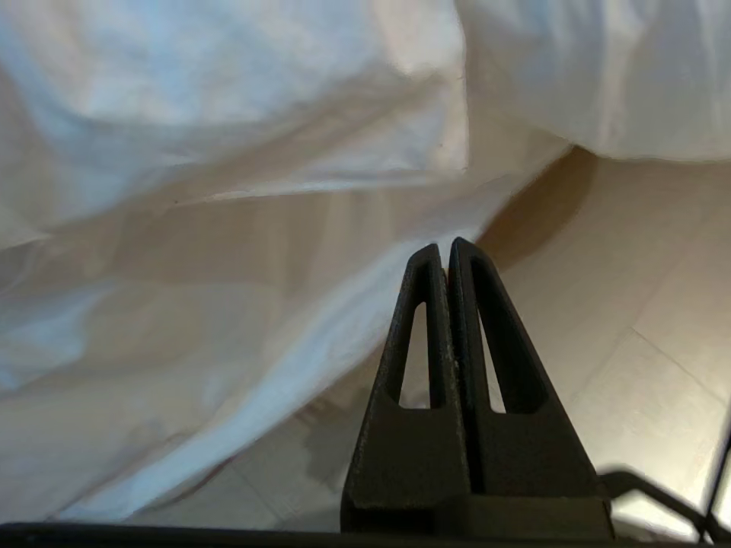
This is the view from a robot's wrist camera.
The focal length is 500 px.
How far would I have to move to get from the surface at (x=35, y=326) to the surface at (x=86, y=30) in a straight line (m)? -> About 0.142 m, straight-line.
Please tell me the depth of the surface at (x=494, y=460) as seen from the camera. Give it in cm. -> That's 7.1 cm.
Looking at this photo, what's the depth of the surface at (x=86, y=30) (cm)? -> Close to 14.0 cm.
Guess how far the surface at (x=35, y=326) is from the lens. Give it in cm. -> Depth: 22.6 cm.
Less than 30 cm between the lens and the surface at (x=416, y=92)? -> yes
